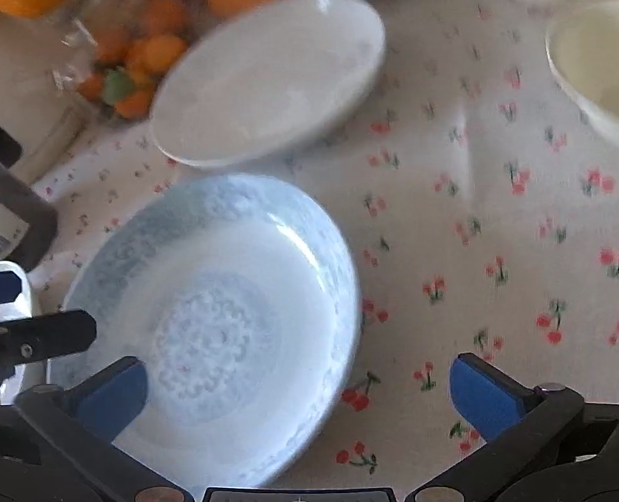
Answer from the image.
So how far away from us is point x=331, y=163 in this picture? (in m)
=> 0.273 m
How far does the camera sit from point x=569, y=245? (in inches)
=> 7.6 in
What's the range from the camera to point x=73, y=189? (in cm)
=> 37.0 cm
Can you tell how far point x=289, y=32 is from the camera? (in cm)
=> 34.2 cm
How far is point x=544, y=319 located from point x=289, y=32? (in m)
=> 0.279 m
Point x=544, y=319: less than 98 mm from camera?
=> No
